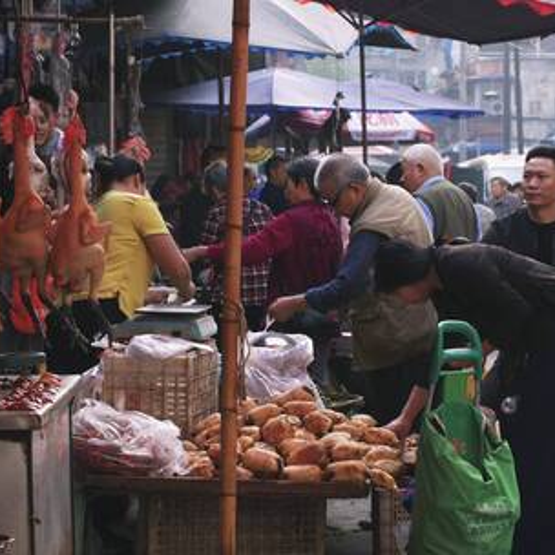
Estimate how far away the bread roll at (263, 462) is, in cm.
689.5
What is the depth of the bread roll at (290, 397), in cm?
829.7
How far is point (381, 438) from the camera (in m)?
7.395
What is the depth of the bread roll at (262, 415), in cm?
790.2
